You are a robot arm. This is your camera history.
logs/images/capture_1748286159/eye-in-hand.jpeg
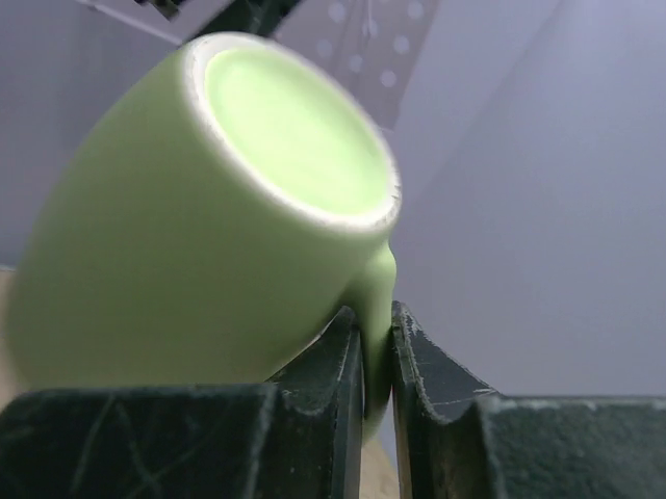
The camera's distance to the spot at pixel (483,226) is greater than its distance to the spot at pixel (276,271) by 694 mm.
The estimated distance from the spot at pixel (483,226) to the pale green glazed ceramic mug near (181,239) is 759 mm.
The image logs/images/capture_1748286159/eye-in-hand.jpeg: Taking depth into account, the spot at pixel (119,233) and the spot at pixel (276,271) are 35 mm apart.
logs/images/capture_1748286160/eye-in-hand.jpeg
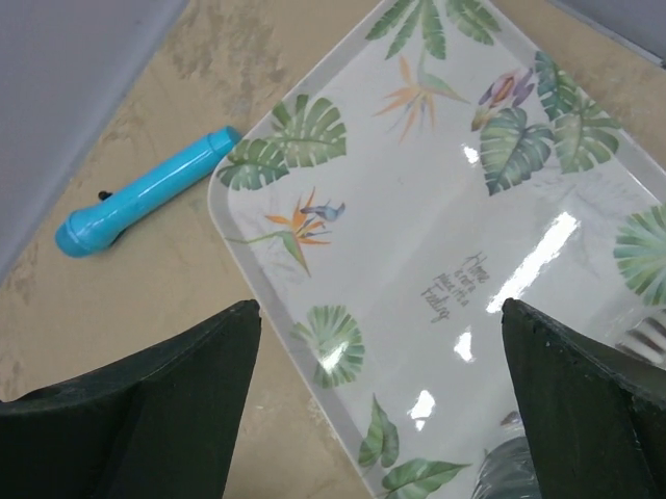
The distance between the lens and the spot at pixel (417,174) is 363 mm.
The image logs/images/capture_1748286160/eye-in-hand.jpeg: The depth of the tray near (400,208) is 366 mm.
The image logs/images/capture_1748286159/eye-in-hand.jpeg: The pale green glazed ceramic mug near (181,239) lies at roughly 97 mm from the camera.
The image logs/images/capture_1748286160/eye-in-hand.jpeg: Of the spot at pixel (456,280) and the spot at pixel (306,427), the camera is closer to the spot at pixel (456,280).
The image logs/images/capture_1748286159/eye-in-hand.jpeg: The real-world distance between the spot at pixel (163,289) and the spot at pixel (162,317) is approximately 7 mm.
